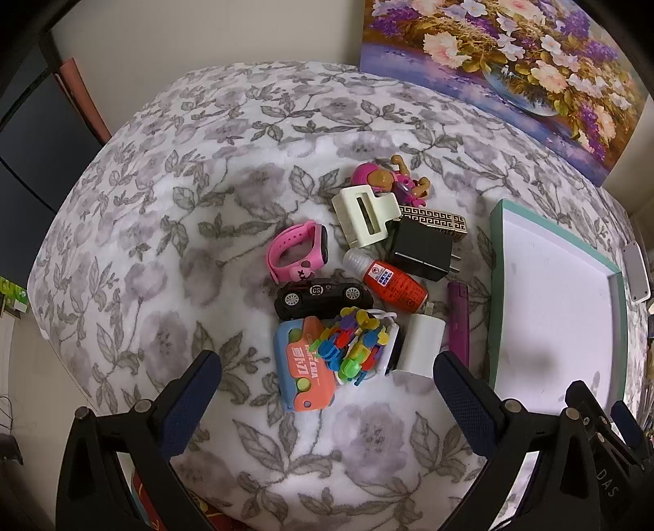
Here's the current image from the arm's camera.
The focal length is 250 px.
the white charger at (421,340) distance from lens (cm) = 15.9
3D distance between the orange bottle at (390,284) and pixel (198,402) (cm) = 16.0
depth of the purple lighter at (458,322) (cm) = 19.3
the black charger at (421,253) to the white charger at (421,340) straight line (cm) = 7.4
the orange-blue toy at (304,368) vs the pink watch at (296,251) farther = pink watch
distance between the pink watch at (296,251) and the black toy car at (323,297) (cm) = 6.6
extra camera distance pixel (208,114) compared to the black charger at (421,253) (cm) = 13.0
